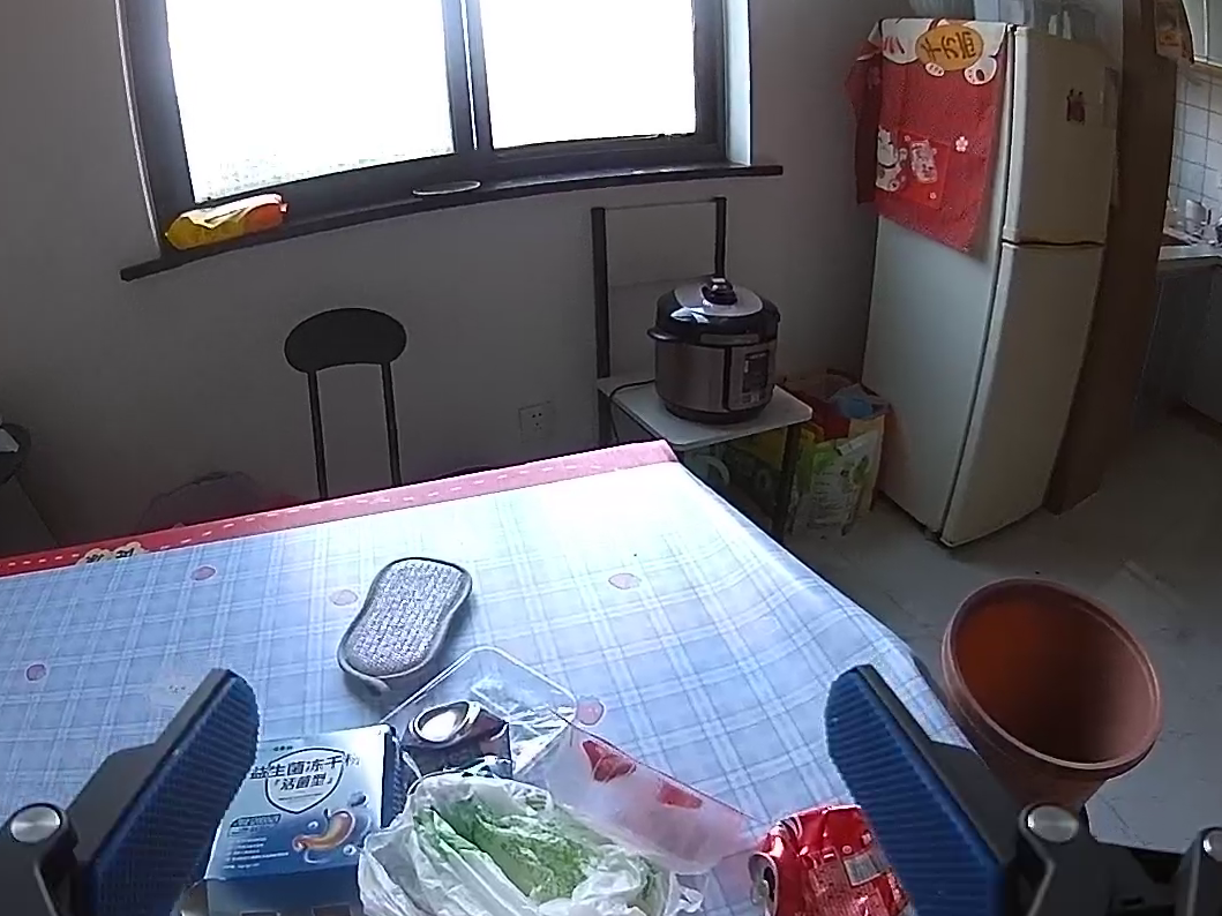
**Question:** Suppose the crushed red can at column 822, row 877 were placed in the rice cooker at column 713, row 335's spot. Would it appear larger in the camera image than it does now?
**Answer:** no

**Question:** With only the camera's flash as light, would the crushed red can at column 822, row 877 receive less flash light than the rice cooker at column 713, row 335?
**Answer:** no

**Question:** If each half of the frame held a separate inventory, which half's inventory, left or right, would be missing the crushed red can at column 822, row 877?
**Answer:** left

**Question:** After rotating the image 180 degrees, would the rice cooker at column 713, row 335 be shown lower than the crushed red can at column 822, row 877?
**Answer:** yes

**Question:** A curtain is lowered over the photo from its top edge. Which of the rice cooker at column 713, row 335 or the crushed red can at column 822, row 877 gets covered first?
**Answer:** the rice cooker

